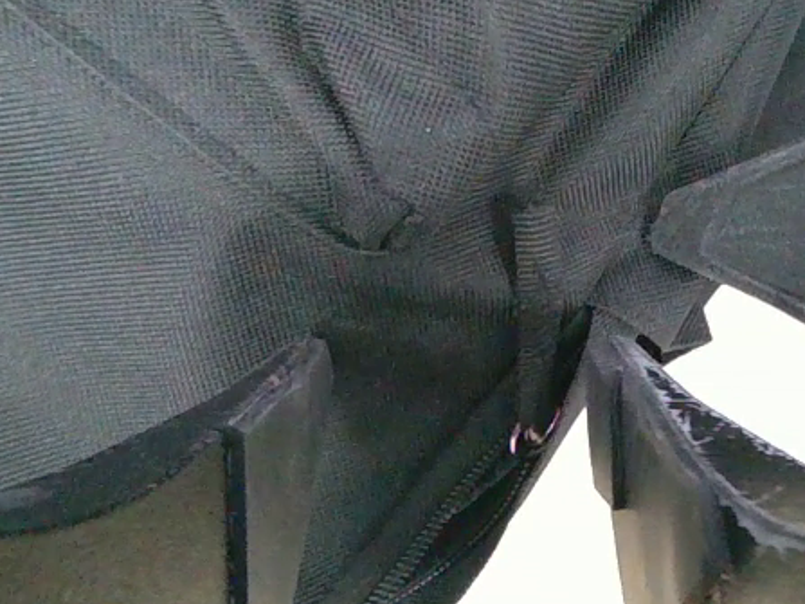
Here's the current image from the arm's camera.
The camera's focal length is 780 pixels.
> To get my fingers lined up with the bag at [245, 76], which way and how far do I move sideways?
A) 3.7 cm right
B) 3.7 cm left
B
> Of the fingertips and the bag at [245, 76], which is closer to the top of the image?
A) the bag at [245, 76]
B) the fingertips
A
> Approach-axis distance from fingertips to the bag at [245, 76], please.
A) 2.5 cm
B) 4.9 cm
A
